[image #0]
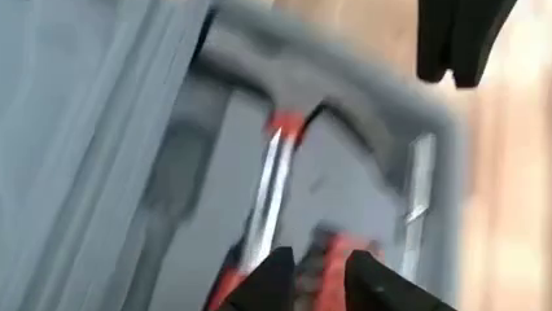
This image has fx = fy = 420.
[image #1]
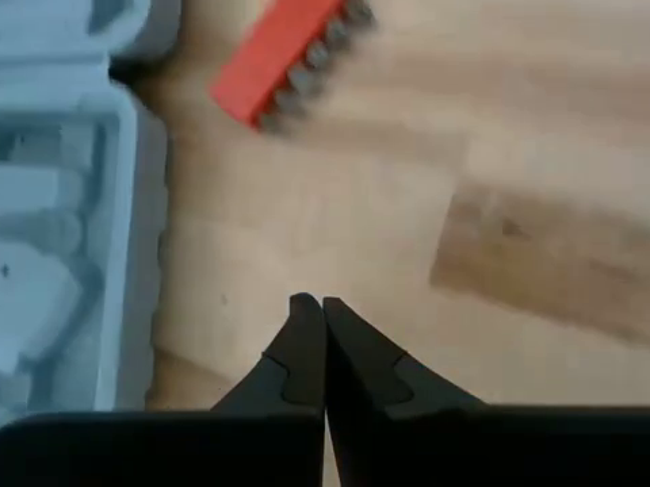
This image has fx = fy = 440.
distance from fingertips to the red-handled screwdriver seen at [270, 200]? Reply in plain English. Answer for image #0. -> The gap from the gripper tips to the red-handled screwdriver seen at [270, 200] is around 3.3 cm.
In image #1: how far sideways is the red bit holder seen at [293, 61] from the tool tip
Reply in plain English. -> The left-right offset of the red bit holder seen at [293, 61] with respect to the end effector is 0.8 cm to the left.
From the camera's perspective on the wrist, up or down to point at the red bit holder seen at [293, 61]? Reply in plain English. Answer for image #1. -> To be aimed dead at the red bit holder seen at [293, 61], I should move in my camera view up.
